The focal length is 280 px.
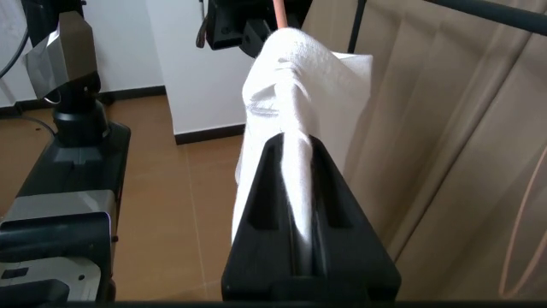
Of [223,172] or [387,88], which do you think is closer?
[387,88]

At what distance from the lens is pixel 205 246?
133.7cm

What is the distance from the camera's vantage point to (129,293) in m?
1.149

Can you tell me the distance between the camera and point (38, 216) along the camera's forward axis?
1.352 ft

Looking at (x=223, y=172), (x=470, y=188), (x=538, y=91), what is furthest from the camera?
(x=223, y=172)

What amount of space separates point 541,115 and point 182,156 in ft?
5.562

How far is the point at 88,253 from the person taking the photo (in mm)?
406

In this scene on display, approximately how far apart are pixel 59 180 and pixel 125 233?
102.0 cm

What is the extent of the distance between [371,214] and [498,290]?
511 mm

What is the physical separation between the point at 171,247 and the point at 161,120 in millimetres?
1115

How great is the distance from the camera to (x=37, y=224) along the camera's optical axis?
1.341 feet

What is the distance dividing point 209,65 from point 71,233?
4.578 ft

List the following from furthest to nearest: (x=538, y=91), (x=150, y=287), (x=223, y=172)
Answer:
(x=223, y=172) > (x=150, y=287) > (x=538, y=91)

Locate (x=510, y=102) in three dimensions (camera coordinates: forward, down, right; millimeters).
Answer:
(619, -119, 545)

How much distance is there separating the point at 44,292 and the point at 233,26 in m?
0.427

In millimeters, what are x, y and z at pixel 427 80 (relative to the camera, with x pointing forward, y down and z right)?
(777, -210, 444)

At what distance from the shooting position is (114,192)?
47.1 centimetres

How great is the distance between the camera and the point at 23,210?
0.417 m

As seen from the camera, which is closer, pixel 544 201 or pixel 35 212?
pixel 35 212

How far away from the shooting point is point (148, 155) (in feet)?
5.887

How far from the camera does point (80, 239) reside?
41.5cm

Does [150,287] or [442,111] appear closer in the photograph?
[442,111]

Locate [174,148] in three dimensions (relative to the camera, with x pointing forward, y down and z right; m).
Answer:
(1.868, -0.041, -0.660)
